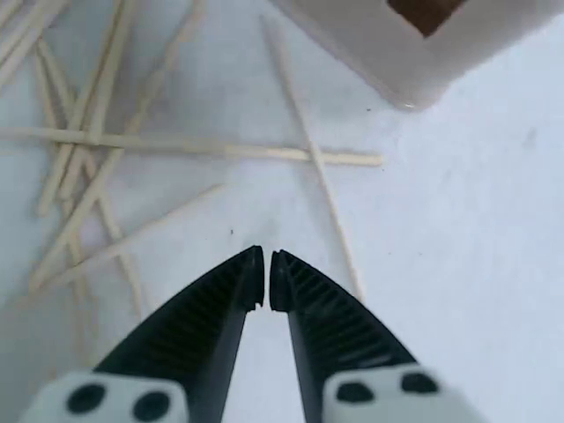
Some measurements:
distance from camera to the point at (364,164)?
212 millimetres
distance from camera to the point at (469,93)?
219 millimetres
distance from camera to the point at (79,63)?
203 millimetres
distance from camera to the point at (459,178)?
217 millimetres
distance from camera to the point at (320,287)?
117 millimetres
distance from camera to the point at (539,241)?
219 millimetres
